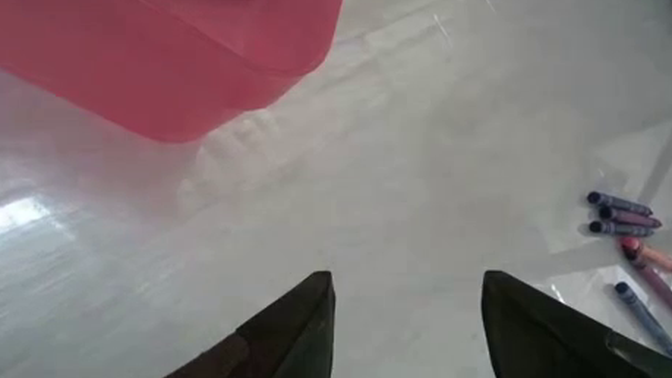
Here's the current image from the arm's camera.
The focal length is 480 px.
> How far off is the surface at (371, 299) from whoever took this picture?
19.2 cm.
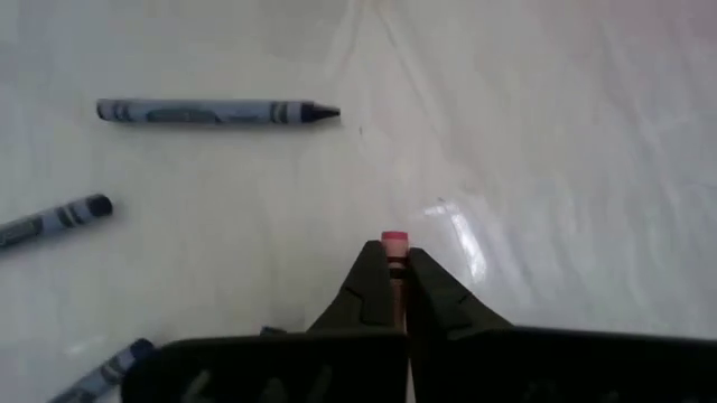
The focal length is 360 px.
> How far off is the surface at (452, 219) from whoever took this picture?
12.4 cm.
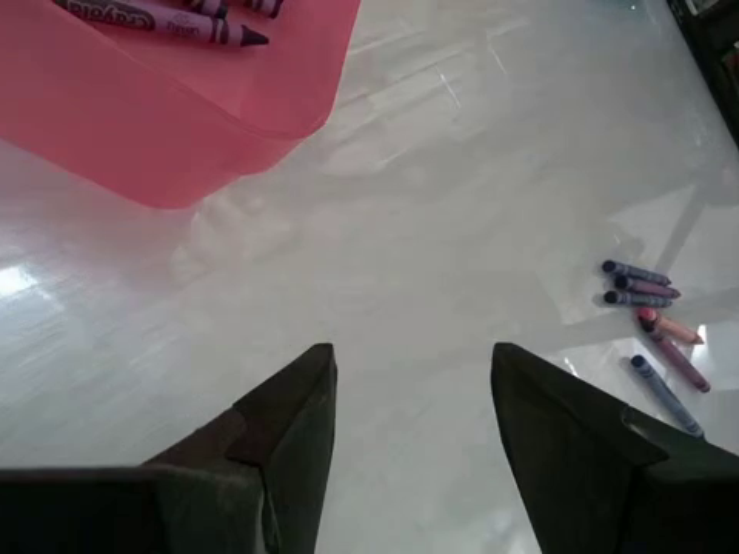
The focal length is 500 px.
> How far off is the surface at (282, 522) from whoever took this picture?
6.7 cm.
